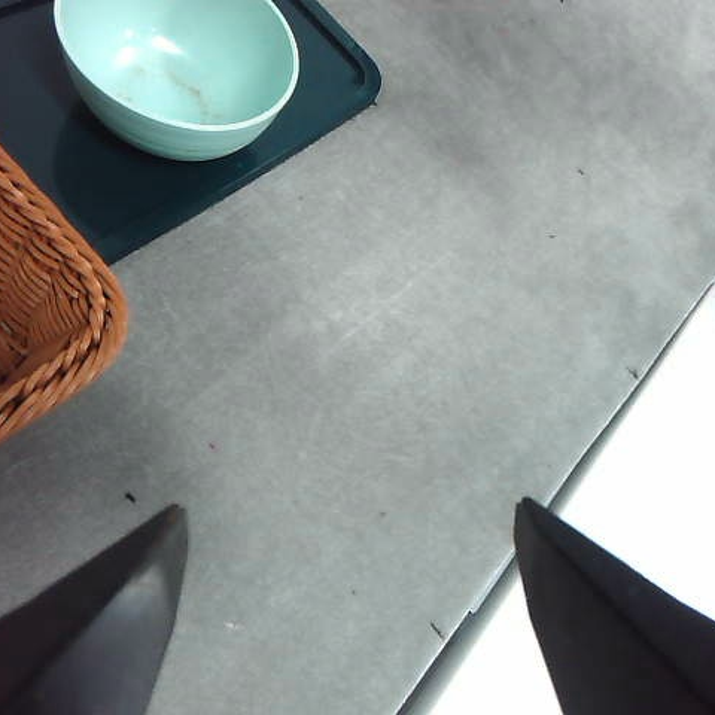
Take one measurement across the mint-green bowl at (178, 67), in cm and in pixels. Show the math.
True size ≈ 11.0 cm
Edges: (73, 81), (297, 81)
Apparent size = 297 − 73 = 224 px
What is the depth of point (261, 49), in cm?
38.4
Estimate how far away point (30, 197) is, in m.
0.27
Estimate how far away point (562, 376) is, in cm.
42.0
